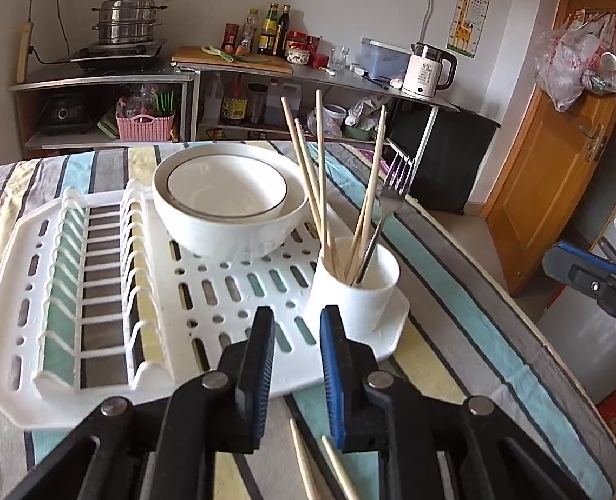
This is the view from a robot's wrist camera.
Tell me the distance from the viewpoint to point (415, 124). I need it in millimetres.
1528 millimetres.
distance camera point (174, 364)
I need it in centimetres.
22.8 centimetres.
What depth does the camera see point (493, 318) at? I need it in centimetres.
35.1 centimetres.
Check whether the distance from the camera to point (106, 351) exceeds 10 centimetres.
Yes.
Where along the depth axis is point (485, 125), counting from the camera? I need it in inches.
66.4 inches.
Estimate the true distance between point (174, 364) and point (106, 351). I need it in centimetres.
5.7 centimetres.
